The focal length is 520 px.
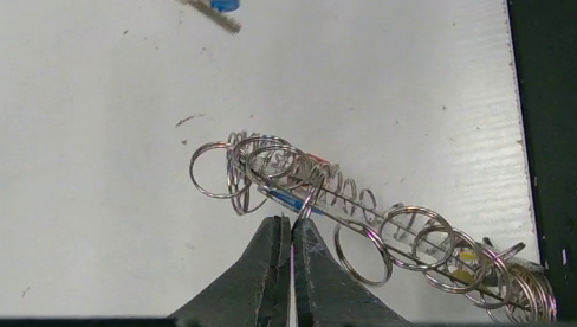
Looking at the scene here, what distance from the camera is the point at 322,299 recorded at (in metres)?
0.086

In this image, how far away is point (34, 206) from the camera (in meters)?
0.458

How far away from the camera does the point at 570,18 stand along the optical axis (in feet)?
0.904

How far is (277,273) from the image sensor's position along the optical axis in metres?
0.099

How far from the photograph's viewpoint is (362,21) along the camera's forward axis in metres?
0.334

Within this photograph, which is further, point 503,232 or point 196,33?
point 196,33

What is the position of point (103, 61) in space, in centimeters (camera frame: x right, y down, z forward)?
(-15.9, -8.8, 44.3)

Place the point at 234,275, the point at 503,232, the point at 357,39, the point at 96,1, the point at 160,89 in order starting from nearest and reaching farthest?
the point at 234,275 < the point at 503,232 < the point at 357,39 < the point at 160,89 < the point at 96,1

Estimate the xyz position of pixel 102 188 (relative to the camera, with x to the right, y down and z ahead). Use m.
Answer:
(-0.152, 0.021, 0.422)

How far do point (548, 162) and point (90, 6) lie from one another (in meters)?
0.396

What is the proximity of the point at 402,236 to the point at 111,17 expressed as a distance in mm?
314

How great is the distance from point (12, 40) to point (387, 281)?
436mm

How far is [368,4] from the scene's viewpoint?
33.4 cm

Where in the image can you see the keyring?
(363,254)

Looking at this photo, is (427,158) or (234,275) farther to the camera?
(427,158)

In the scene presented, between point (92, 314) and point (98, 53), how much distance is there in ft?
0.716

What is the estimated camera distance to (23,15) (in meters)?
0.508

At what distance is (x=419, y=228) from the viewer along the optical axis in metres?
0.299
